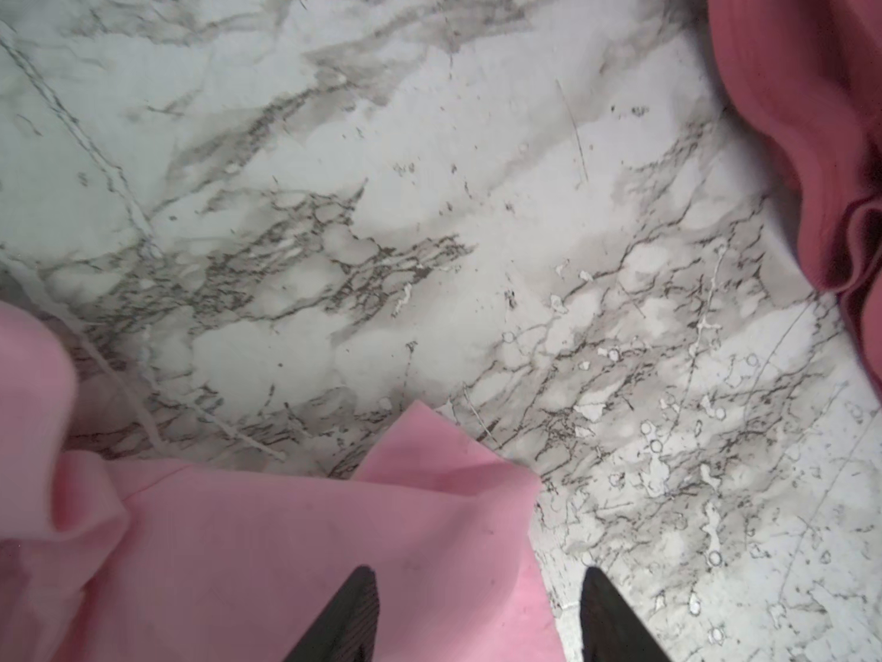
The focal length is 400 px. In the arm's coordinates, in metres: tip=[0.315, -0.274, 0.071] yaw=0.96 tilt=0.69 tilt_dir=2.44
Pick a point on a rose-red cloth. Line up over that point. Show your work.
Rose-red cloth: pixel (881, 90)
Where the gripper would land: (457, 539)
Gap right in the image ≈ 0.161 m
Gap up in the image ≈ 0.160 m
Image right, in the arm's axes = (cos(yaw), sin(yaw)) = (cos(0.96), sin(0.96)) = (0.574, 0.819)
Image up, in the arm's axes = (-sin(yaw), cos(yaw)) = (-0.819, 0.574)
Move = gap right · image right + gap up · image up = 0.161 · (0.574, 0.819) + 0.160 · (-0.819, 0.574) = (-0.039, 0.224) m
Goal = tip + move = (0.315, -0.274) + (-0.039, 0.224) = (0.276, -0.050) m
Length of the move = √((-0.039)² + 0.224²) = 0.227 m
Lined up before the move (within 0.02 m)? 0.227 ≥ 0.02, so no
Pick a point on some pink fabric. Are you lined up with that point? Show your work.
Pink fabric: pixel (104, 585)
Where the gripper would land: (457, 539)
Gap right in the image ≈ -0.116 m
Gap up in the image ≈ -0.008 m
Image right, in the arm's axes = (cos(yaw), sin(yaw)) = (cos(0.96), sin(0.96)) = (0.574, 0.819)
Image up, in the arm's axes = (-sin(yaw), cos(yaw)) = (-0.819, 0.574)
Move = gap right · image right + gap up · image up = -0.116 · (0.574, 0.819) + (-0.008) · (-0.819, 0.574) = (-0.060, -0.100) m
Goal = tip + move = (0.315, -0.274) + (-0.060, -0.100) = (0.255, -0.374) m
Length of the move = √((-0.060)² + (-0.100)²) = 0.117 m
Lined up (within 0.02 m)? 0.117 ≥ 0.02, so no
